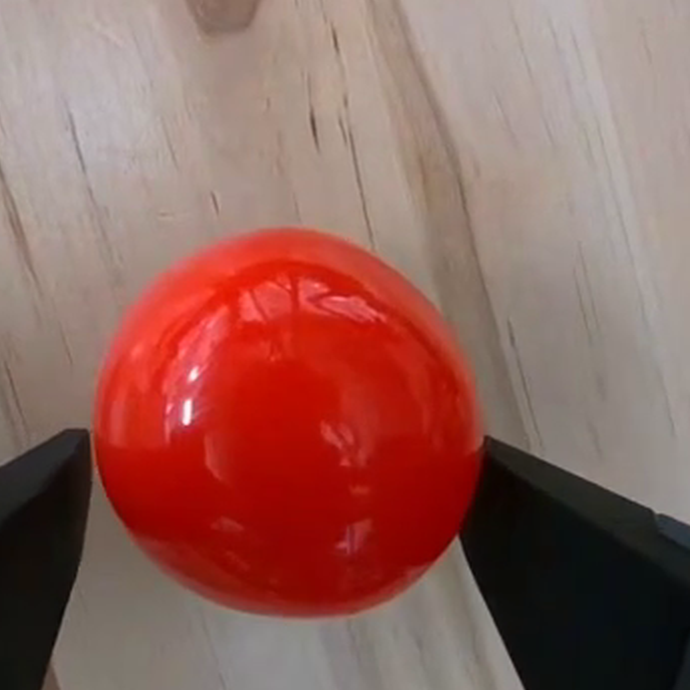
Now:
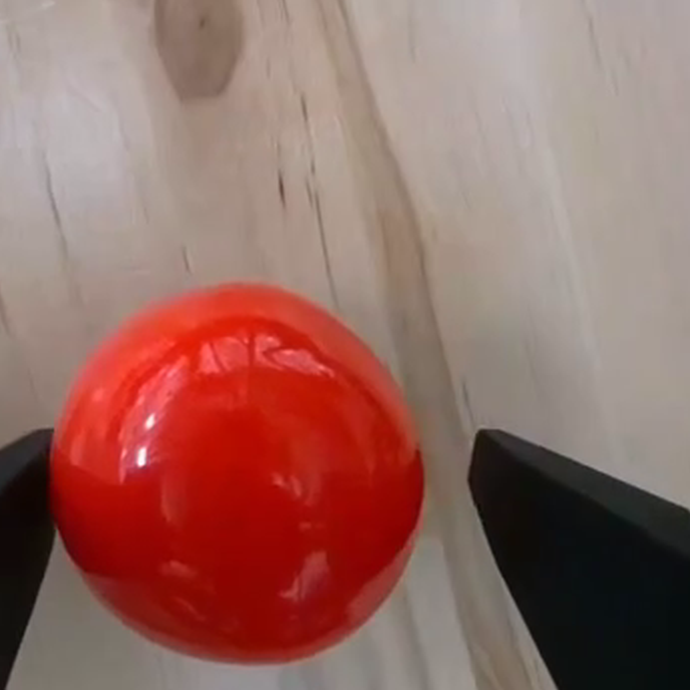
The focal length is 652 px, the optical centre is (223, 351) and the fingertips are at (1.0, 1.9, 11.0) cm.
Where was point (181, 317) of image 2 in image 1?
[220, 265]
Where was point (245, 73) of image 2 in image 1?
[272, 3]
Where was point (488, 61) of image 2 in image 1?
out of view
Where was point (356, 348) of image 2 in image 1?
[407, 291]
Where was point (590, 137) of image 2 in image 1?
[644, 60]
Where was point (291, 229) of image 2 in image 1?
[325, 168]
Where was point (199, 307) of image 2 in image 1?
[238, 253]
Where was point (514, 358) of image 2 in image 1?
[563, 300]
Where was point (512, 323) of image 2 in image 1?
[561, 264]
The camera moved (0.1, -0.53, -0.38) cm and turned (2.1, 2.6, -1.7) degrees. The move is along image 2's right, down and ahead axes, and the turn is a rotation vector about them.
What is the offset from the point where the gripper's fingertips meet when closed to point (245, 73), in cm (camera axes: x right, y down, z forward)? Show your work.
Match in image 1: (272, 3)
Lens distortion: small
With the camera's turn undone = (272, 3) rotated by (-2.1, -2.6, 1.7) degrees = (251, 35)
Shift in y = 35 - 73 = -38 px
Pixels from centre = 35 - 351 = -316 px
Depth = (focal length * move down - pixels from centre * move ahead) / shift = (652 * (-0.53) - (-316) * (-0.38)) / (-38) = (-345.56 - 120.08) / (-38) = -465.64 / (-38) = 12.3 cm
Right of the camera = (x - centre x) * depth / focal length = (245 - 223) * 12.3 / 652 = 0.4 cm
Down from the camera = (y - centre y) * depth / focal length = (73 - 351) * 12.3 / 652 = -5.2 cm
Offset = (right, down, depth) - fingertips = (0.4, -5.2, 12.3) - (1.0, 1.9, 11.0) = (-0.6, -7.1, 1.3) cm
If I closed now, would that point be between the fingertips? no
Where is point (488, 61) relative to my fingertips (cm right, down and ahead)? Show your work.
Match in image 1: out of view, so can't triangulate
Depth ~ 13.1 cm
Right of the camera = (x - centre x) * depth / focal length = (488 - 223) * 13.1 / 652 = 5.3 cm
Down from the camera = (y - centre y) * depth / focal length = (61 - 351) * 13.1 / 652 = -5.8 cm
Offset = (right, down, depth) - fingertips = (5.3, -5.8, 13.1) - (1.0, 1.9, 11.0) = (4.3, -7.7, 2.1) cm
If I closed now, would that point be between the fingertips? no
